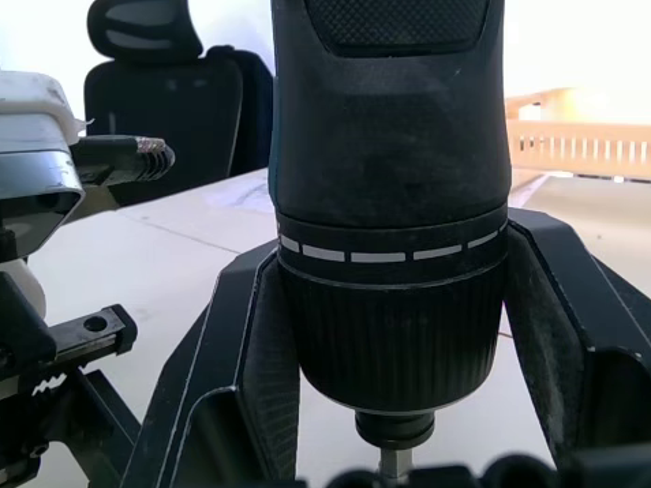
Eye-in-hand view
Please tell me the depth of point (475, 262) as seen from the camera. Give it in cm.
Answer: The camera is 8 cm from point (475, 262).
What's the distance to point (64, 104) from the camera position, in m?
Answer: It's roughly 0.10 m from the lens.
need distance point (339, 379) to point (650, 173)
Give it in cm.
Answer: They're about 42 cm apart.
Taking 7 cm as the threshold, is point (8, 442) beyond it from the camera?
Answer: Yes
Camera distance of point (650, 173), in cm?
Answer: About 41 cm.
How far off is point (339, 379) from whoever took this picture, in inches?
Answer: It's about 3 in away.
